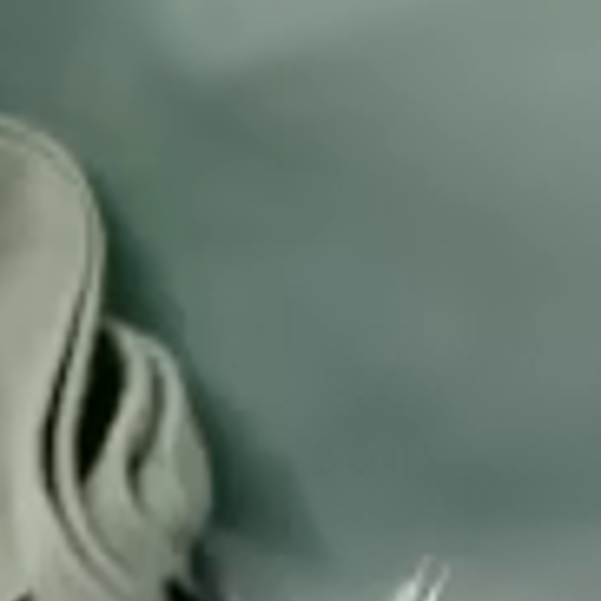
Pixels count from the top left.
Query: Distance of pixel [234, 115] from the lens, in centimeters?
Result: Roughly 14.8cm from the viewpoint.
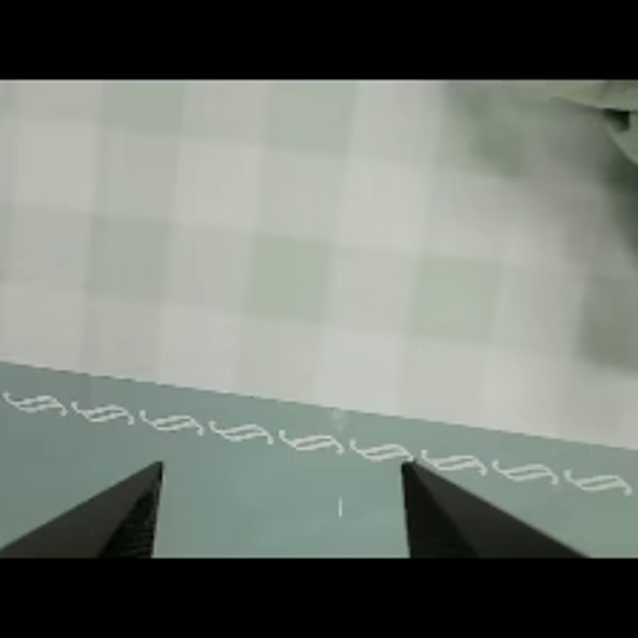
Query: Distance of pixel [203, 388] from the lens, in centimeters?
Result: Roughly 32.8cm from the viewpoint.
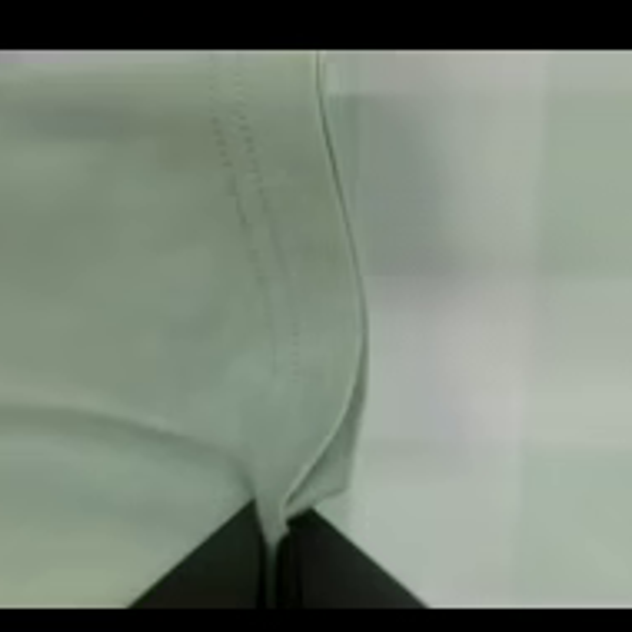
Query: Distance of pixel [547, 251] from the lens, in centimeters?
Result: Roughly 18.5cm from the viewpoint.
